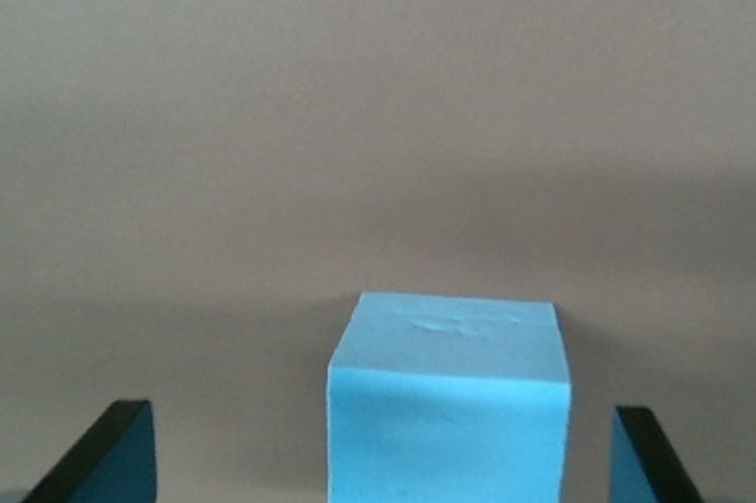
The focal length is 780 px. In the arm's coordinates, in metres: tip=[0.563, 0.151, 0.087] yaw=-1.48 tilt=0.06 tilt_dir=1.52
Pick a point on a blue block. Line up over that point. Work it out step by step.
Blue block: pixel (447, 441)
Spot straight below the gripper: (406, 356)
Offset right in the picture ~ 0.010 m
Offset up in the picture ~ -0.018 m
Picture right, in the arm's axes = (cos(yaw), sin(yaw)) = (cos(-1.48), sin(-1.48)) = (0.091, -0.996)
Picture up, in the arm's axes = (-sin(yaw), cos(yaw)) = (0.996, 0.091)
Move = offset right * picture right + offset up * picture up = 0.010 * (0.091, -0.996) + (-0.018) * (0.996, 0.091) = (-0.017, -0.012) m
Goal = tip + move = (0.563, 0.151) + (-0.017, -0.012) = (0.546, 0.139) m
Distance to move = sqrt((-0.017)**2 + (-0.012)**2) = 0.021 m
Lined up already (within 0.02 m)? 0.021 >= 0.02, so no
